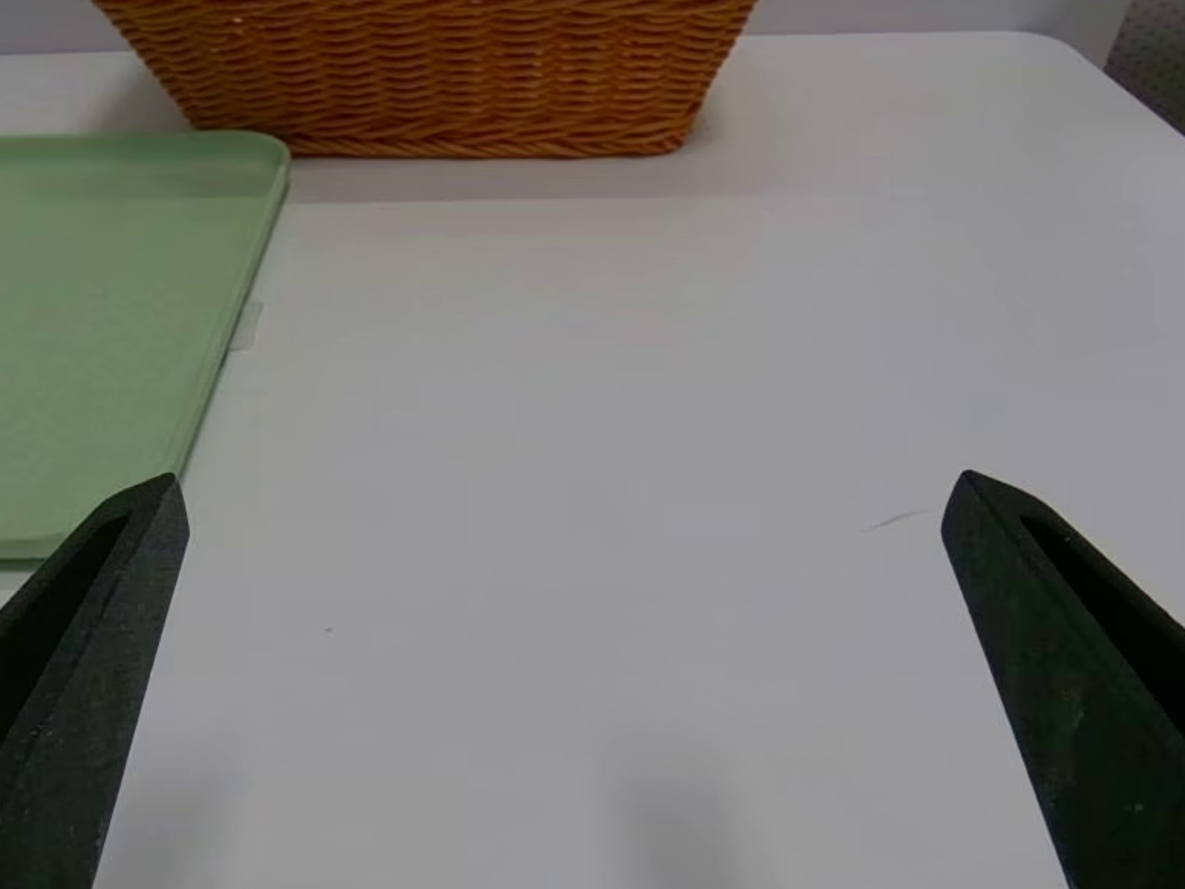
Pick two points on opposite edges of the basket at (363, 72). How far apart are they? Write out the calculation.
Actual size ≈ 23.4 cm
Opposite edges: (155, 74), (714, 74)
Apparent size = 714 − 155 = 559 px
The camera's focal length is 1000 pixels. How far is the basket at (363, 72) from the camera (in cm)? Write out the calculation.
Depth = focal length × actual size / apparent size = 1000 × 23.4 / 559 = 41.9 cm
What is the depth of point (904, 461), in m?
0.28
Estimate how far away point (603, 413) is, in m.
0.30
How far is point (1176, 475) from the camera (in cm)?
27.3
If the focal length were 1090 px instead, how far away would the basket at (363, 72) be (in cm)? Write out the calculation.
Depth = focal length × actual size / apparent size = 1090 × 23.4 / 559 = 45.6 cm
